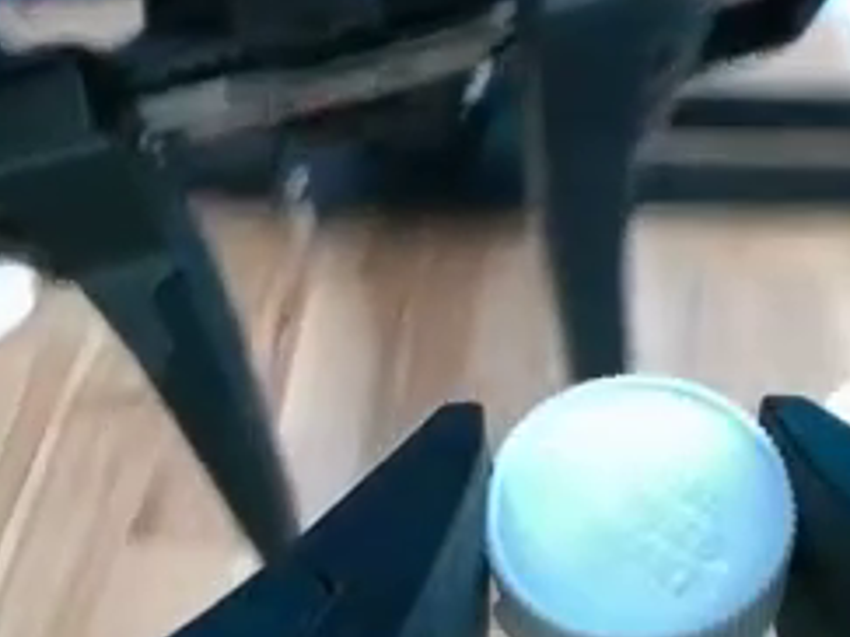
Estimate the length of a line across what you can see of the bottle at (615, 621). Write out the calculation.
True span ≈ 2.1 cm
Edge pixels: (498, 621), (774, 621)
Apparent span = 774 - 498 = 276 px
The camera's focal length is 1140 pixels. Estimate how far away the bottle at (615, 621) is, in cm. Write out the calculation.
Distance = focal length × true span / apparent span = 1140 × 2.1 / 276 = 8.7 cm
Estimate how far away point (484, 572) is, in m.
0.091
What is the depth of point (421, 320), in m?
0.473
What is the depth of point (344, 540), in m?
0.076
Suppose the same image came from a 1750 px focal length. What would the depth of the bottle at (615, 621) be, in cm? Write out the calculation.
Distance = focal length × true span / apparent span = 1750 × 2.1 / 276 = 13.3 cm
